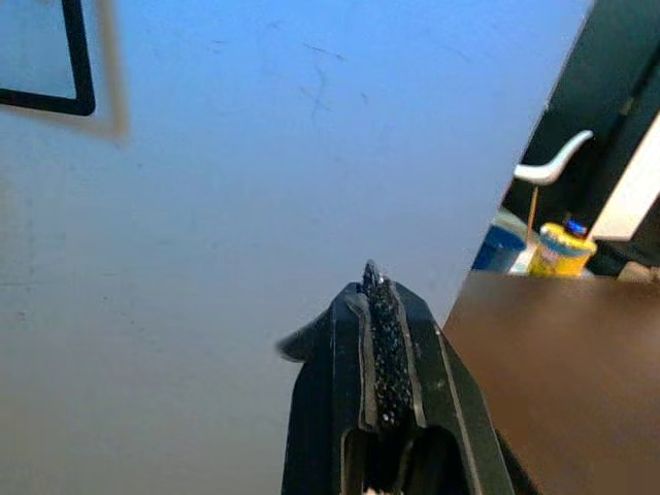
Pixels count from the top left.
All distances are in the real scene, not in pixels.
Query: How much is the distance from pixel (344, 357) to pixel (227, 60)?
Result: I'd say 18.2 centimeters.
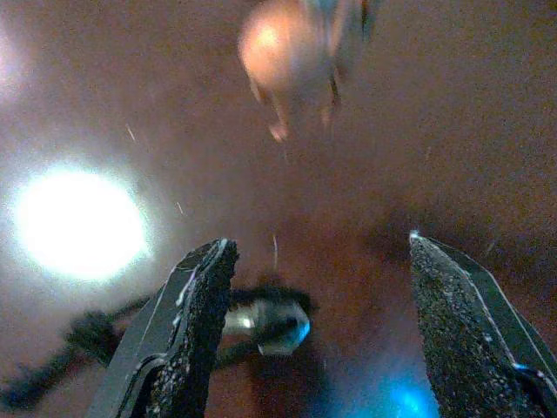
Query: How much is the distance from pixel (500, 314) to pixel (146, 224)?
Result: I'd say 12.7 centimeters.
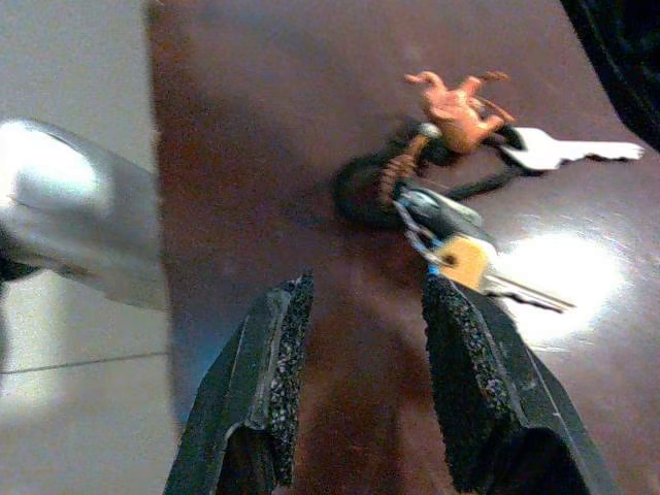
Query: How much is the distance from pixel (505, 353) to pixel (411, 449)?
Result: I'd say 6.6 centimeters.
